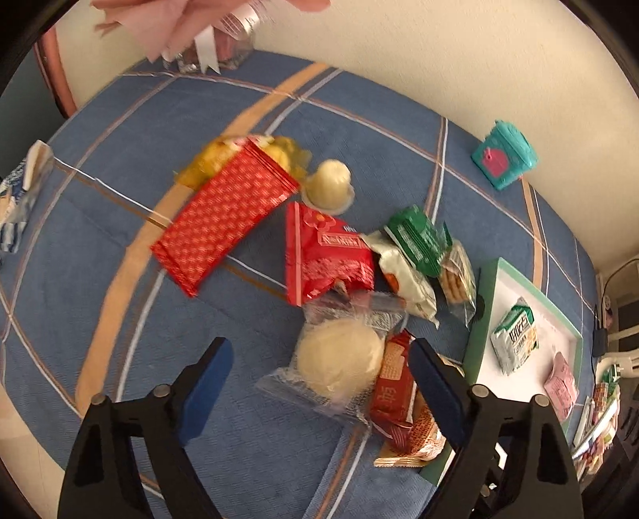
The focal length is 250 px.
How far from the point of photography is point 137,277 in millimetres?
164

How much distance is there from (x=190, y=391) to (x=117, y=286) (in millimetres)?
160

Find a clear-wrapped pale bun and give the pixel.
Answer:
(340, 362)

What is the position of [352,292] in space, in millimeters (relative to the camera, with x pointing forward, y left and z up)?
(167, -24, -13)

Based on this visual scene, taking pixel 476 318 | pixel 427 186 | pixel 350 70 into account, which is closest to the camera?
pixel 476 318

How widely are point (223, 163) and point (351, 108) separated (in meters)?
0.20

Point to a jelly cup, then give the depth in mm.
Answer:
[328, 183], 189 mm

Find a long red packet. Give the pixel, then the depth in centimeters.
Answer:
[225, 215], 16.6 centimeters

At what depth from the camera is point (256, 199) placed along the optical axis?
0.543 feet

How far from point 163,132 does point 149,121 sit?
0.151 feet

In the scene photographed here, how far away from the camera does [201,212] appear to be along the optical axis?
16.6 centimetres

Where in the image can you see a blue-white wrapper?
(19,199)

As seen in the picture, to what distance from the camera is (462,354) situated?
0.646 ft

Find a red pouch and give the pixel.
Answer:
(325, 255)

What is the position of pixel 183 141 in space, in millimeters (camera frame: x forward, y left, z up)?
(210, 147, 145)

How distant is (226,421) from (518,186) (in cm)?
52.8

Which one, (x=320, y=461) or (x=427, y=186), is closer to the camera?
(x=320, y=461)

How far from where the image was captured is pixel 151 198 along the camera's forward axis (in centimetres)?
18.5

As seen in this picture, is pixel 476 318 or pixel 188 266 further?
pixel 476 318

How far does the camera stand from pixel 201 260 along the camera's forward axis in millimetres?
166

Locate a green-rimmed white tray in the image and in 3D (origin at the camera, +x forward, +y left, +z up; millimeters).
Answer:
(485, 295), at (203, -165, -20)

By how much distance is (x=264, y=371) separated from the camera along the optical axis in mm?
166

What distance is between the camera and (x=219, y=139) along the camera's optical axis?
173mm
